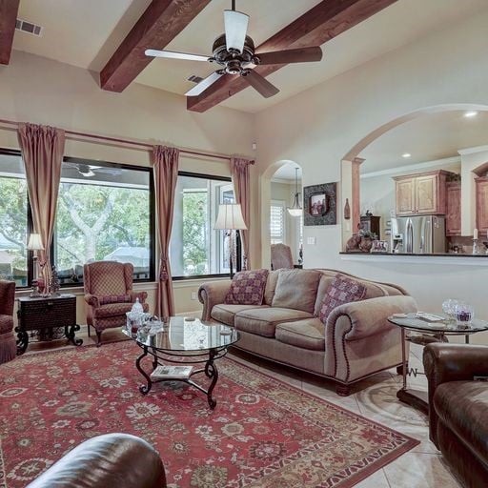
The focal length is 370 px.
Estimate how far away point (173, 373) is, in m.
3.045
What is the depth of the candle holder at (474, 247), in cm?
439.5
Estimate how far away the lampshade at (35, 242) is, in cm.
428.5
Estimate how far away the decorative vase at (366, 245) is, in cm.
487.5
